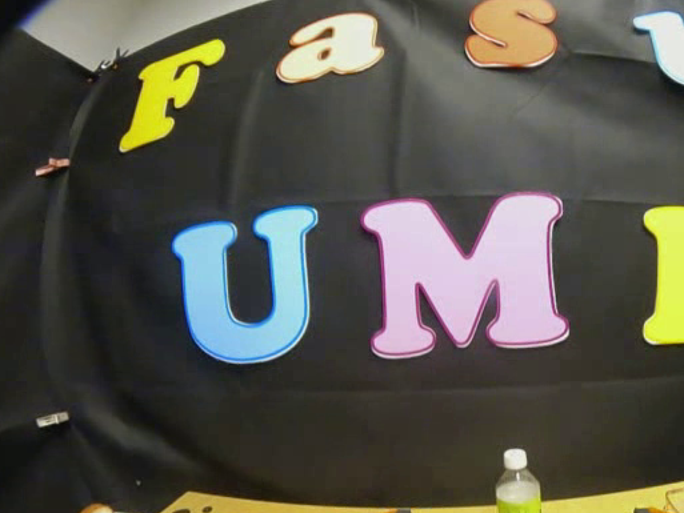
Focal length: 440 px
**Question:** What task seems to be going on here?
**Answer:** No clear task is under way; the camera is just facing a decorated backdrop above a table.

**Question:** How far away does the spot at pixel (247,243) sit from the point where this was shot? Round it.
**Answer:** ~34 inches

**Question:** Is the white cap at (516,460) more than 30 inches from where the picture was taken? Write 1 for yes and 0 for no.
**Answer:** 0

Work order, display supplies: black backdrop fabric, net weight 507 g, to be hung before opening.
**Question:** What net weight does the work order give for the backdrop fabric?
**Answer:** 507 g

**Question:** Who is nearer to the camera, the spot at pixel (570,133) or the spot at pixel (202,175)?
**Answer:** the spot at pixel (570,133)

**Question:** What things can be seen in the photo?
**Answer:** Colorful letters, black cloth, clips, a bottle, a tabletop

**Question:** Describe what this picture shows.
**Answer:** Large colorful letters are displayed on a black cloth backdrop, with a clear bottle standing near the edge of a tan surface below.

